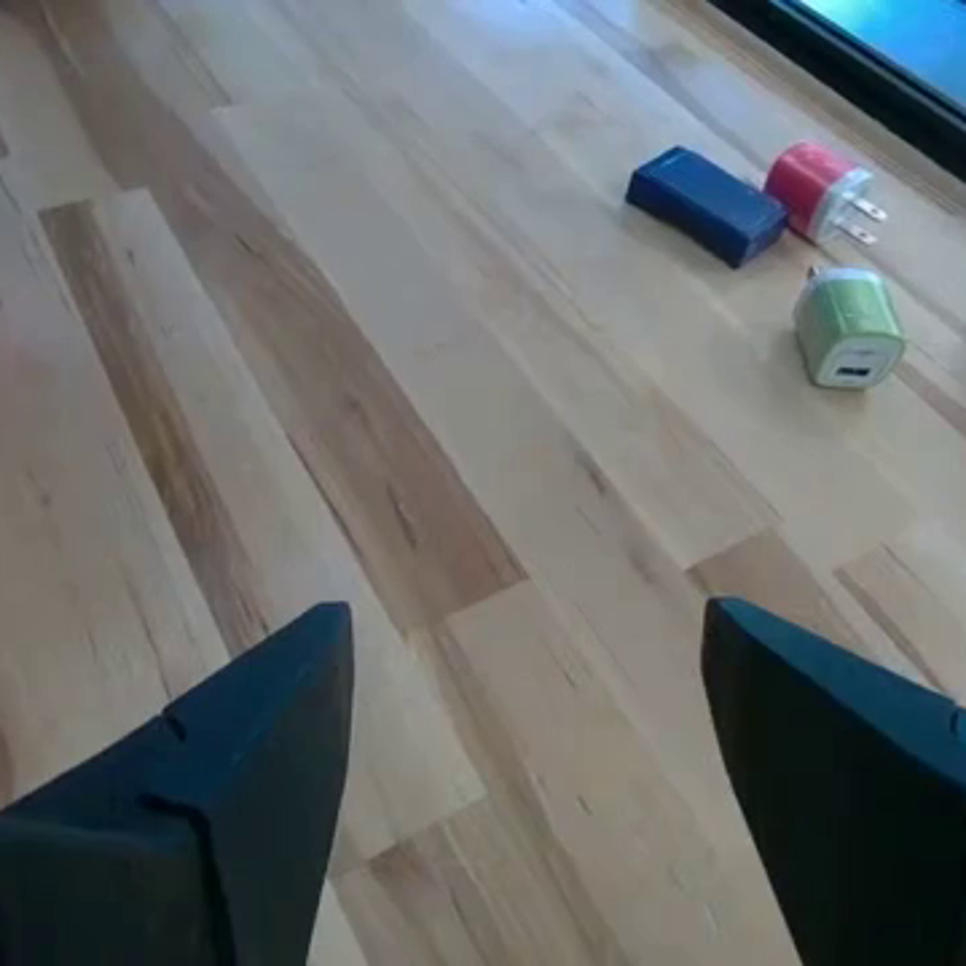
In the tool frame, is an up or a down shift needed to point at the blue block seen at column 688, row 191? Up.
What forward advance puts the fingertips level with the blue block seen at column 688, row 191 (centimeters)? 29.3 cm.
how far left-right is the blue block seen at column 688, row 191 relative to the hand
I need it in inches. Right: 3.3 in.
